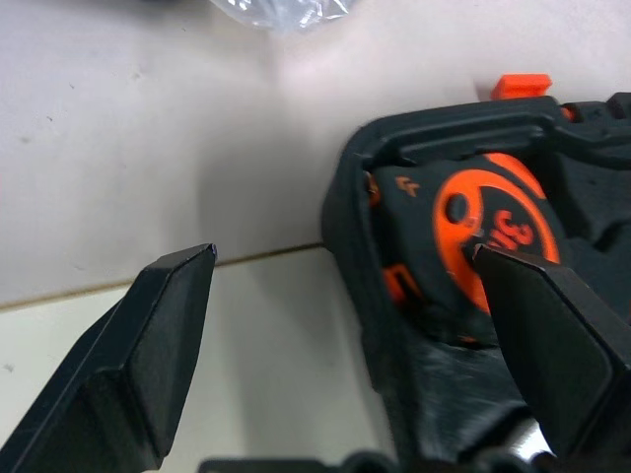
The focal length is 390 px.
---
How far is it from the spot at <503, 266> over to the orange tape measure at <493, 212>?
About 32mm
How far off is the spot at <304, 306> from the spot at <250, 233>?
About 30mm
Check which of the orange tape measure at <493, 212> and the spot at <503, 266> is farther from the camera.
The orange tape measure at <493, 212>
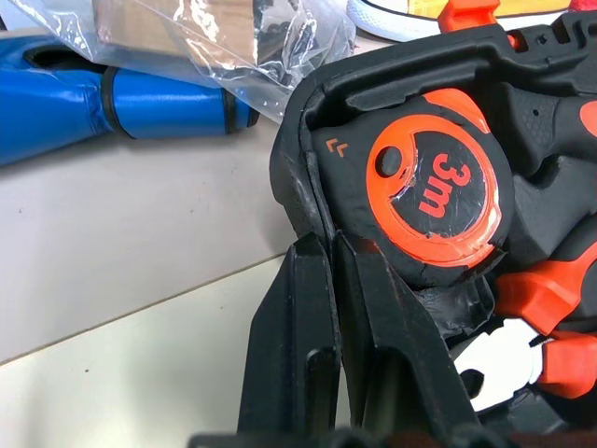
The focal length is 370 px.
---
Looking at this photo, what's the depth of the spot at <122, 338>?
About 141mm
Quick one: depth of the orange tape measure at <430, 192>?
About 104mm
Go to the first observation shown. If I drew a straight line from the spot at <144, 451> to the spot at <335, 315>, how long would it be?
About 70mm
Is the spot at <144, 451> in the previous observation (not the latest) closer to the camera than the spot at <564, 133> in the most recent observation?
Yep
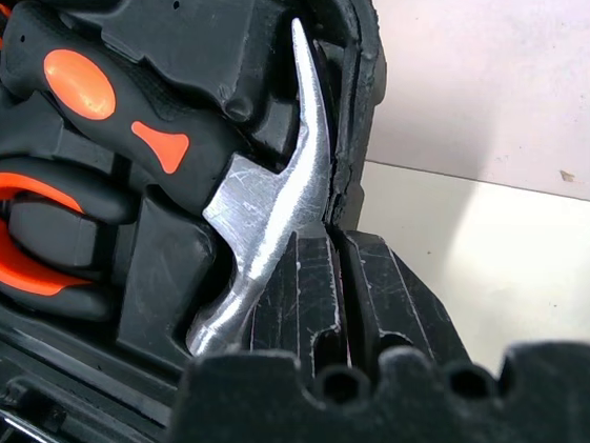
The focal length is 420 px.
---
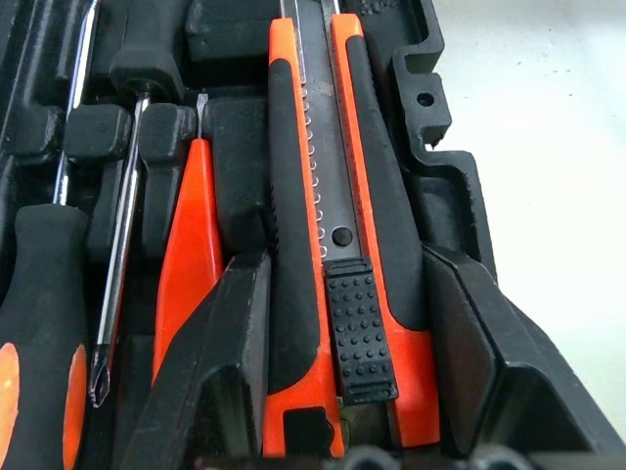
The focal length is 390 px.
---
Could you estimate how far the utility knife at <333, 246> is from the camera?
About 96mm
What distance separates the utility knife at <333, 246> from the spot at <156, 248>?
About 45mm
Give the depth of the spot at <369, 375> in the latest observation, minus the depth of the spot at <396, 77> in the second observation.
-33mm
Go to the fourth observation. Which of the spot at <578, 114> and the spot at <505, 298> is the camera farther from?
The spot at <578, 114>
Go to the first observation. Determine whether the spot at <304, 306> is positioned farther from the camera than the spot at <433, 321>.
Yep
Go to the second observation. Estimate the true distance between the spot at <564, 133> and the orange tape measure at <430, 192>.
About 63mm
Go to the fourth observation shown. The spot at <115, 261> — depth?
About 96mm
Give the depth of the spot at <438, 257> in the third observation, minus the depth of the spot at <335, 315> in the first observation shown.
27mm
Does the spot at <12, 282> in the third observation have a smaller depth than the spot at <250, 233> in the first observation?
Nope
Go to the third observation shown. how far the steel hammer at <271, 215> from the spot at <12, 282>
About 106mm
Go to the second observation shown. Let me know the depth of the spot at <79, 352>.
About 136mm
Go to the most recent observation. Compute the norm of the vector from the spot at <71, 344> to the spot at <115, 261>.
About 21mm
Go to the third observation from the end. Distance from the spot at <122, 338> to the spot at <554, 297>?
About 150mm
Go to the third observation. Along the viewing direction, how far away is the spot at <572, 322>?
About 132mm
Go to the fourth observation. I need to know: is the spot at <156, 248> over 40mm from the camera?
Yep
